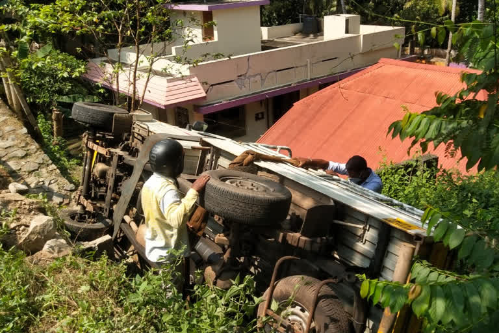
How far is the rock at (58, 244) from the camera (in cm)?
505.1
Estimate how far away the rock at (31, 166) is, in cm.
894.5
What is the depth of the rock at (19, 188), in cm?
751.2
